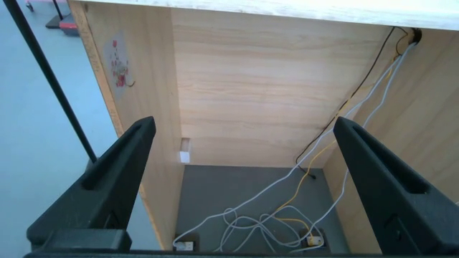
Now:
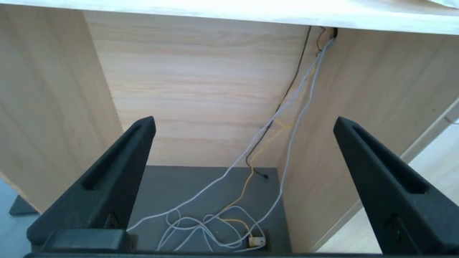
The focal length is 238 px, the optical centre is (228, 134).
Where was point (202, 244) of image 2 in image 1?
[262, 242]
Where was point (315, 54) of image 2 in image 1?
[393, 58]
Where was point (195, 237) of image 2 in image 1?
[254, 236]
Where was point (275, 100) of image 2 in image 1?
[337, 102]
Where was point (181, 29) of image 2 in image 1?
[263, 31]
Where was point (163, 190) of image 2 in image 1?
[216, 190]
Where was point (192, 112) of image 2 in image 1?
[254, 113]
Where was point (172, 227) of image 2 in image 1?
[231, 226]
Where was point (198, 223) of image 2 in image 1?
[256, 223]
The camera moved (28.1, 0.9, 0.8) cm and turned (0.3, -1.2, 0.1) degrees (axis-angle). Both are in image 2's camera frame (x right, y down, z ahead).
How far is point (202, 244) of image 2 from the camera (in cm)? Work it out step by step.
Match in image 1: (262, 242)
Lens distortion: small
Corrected for the turn = (262, 242) rotated by (-0.3, 1.2, -0.1) degrees = (267, 244)
Disparity in x = 267 - 202 = 65 px
Pixels from centre = 267 - 228 = 39 px
Depth = (focal length * move right - pixels from centre * move ahead) / disparity = (238 * 28.1 - 39 * 0.8) / 65 = (6687.8 - 31.2) / 65 = 6656.6 / 65 = 102.4 cm
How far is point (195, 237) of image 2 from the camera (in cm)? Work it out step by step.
Match in image 1: (254, 236)
Lens distortion: small
Corrected for the turn = (254, 236) rotated by (-0.3, 1.2, -0.1) degrees = (259, 238)
Disparity in x = 259 - 195 = 64 px
Pixels from centre = 259 - 228 = 31 px
Depth = (focal length * move right - pixels from centre * move ahead) / disparity = (238 * 28.1 - 31 * 0.8) / 64 = (6687.8 - 24.8) / 64 = 6663 / 64 = 104.1 cm
